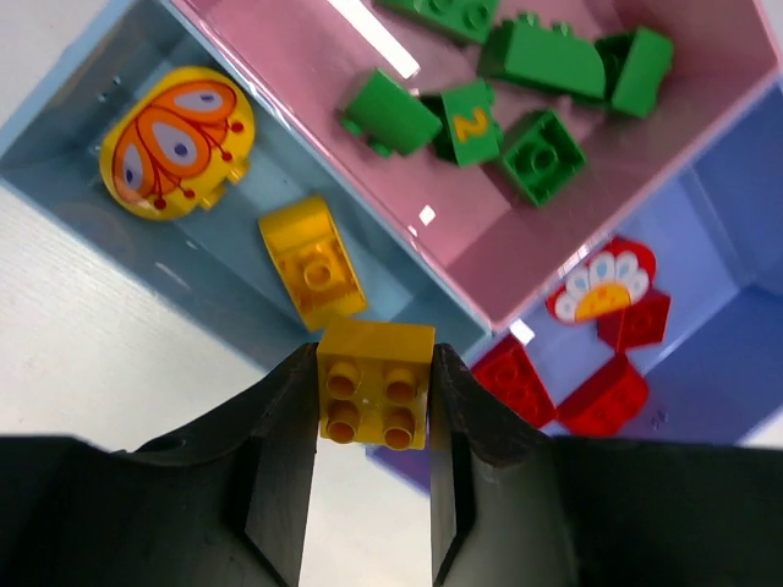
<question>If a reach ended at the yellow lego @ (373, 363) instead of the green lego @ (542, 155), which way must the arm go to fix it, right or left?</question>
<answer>right</answer>
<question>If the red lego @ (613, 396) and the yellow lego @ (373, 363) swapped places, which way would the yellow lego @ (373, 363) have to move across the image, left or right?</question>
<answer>right</answer>
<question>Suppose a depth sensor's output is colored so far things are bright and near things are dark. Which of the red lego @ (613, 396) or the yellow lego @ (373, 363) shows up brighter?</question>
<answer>the red lego</answer>
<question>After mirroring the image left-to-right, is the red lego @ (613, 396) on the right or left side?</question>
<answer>left</answer>
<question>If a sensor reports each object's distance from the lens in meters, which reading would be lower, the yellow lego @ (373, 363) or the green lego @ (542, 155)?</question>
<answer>the yellow lego</answer>
